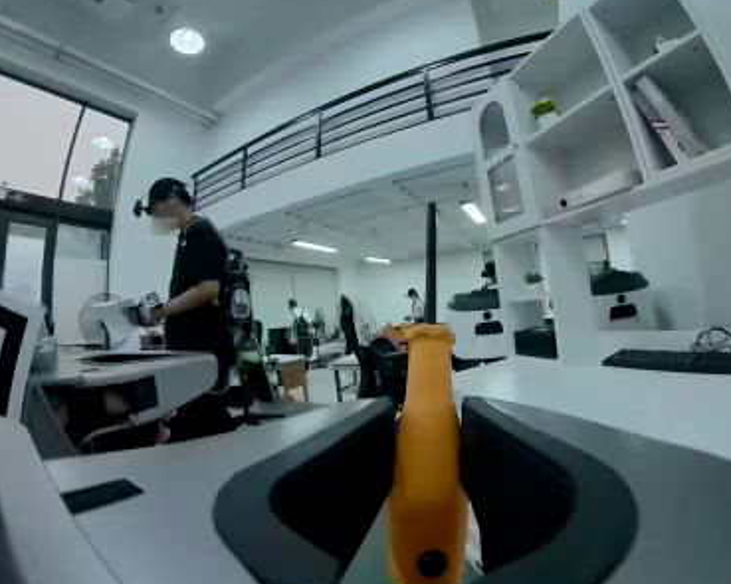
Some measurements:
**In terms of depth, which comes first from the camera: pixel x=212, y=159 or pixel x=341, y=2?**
Pixel x=341, y=2

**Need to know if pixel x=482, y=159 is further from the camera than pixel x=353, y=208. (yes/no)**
No

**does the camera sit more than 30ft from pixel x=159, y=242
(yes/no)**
No

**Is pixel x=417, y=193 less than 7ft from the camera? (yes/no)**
No

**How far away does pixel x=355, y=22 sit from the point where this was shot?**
11.1ft

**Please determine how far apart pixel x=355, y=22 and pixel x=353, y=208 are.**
9.3ft

